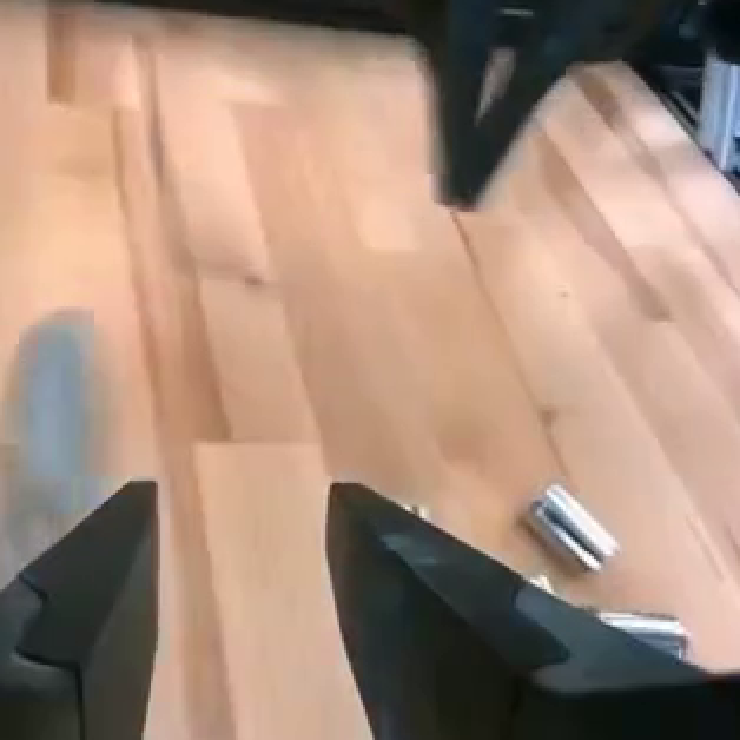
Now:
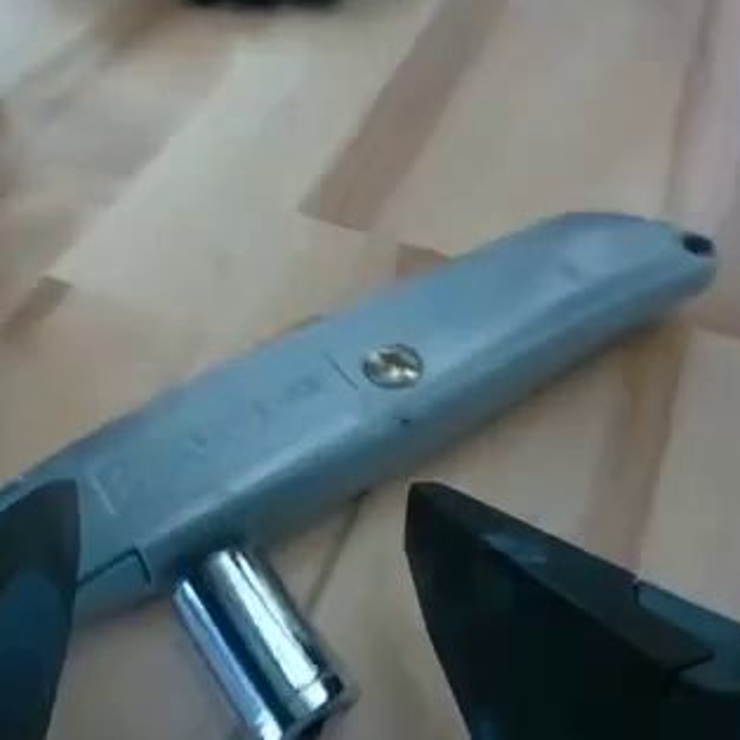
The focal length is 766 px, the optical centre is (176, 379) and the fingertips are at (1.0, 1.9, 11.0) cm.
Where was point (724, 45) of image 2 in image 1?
[137, 202]
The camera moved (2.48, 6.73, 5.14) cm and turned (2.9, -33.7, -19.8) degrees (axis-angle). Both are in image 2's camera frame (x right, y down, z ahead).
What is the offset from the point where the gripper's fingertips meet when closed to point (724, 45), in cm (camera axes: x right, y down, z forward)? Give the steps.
Same point in image 1: (137, 202)
Lens distortion: small
Without the rotation = (137, 202) rotated by (-2.9, 33.7, 19.8) degrees = (693, 299)
Disparity in y = 299 - 45 = 254 px
Pixels from centre = 299 - 379 = -80 px
Depth = (focal length * move down - pixels from centre * move ahead) / disparity = (766 * 6.73 - (-80) * 5.14) / 254 = (5155.18 - (-411.2)) / 254 = 5566.38 / 254 = 21.9 cm
Right of the camera ~ 15.9 cm
Down from the camera ~ -9.7 cm
From the fingertips = (right, down, depth) - fingertips = (15.9, -9.7, 21.9) - (1.0, 1.9, 11.0) = (14.9, -11.6, 10.9) cm
Between the fingers? no
